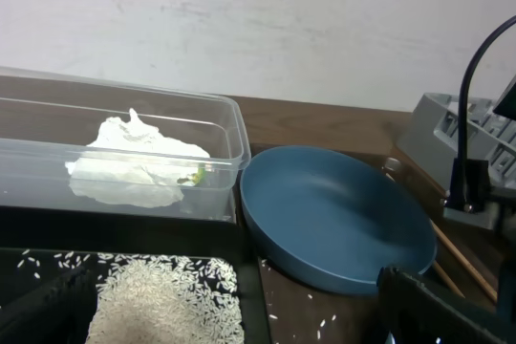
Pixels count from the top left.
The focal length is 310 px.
- How far away from the fingertips is the black tray near (5, 229)? Reply in plain English.
- The fingertips are 0.244 m from the black tray near (5, 229).
